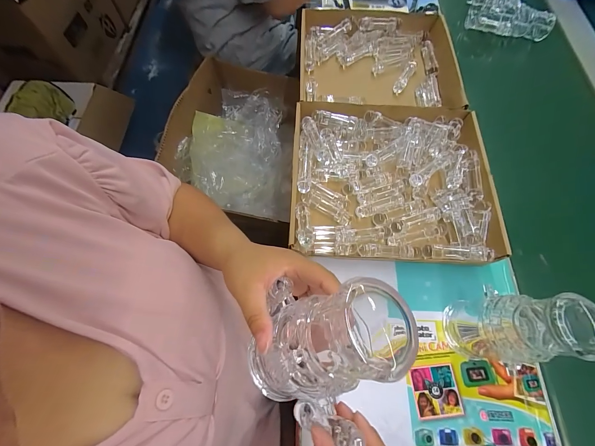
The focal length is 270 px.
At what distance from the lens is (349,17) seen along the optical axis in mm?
579

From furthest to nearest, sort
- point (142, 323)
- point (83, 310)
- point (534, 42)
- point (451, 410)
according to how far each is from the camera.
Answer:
point (534, 42) → point (451, 410) → point (142, 323) → point (83, 310)

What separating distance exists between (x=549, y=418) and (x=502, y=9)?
2.701 ft

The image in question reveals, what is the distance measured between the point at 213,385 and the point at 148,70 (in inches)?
77.00

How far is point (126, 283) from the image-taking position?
0.230m

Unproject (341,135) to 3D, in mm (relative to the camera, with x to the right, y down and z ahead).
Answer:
(78, -157, 485)

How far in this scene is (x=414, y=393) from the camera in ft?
1.202

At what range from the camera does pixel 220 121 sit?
78.4cm

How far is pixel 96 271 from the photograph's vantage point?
0.214m

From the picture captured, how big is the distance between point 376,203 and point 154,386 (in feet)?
1.232

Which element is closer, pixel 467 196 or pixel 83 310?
pixel 83 310

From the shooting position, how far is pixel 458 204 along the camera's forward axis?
0.439 m

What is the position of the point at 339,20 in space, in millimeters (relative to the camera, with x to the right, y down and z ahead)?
(91, -434, 584)

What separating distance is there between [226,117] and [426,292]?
688 millimetres

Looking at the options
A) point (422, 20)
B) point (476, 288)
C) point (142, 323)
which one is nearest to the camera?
point (142, 323)

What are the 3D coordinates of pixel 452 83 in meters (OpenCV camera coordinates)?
(0.295, -0.265, 0.516)

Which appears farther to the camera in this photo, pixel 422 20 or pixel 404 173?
pixel 422 20

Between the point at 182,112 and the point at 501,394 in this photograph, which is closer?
the point at 501,394

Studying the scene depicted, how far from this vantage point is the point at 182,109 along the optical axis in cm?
66.9

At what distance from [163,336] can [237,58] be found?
775 millimetres

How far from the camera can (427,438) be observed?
34.7cm

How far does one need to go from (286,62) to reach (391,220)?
0.591 m

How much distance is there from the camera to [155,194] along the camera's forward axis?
323 mm
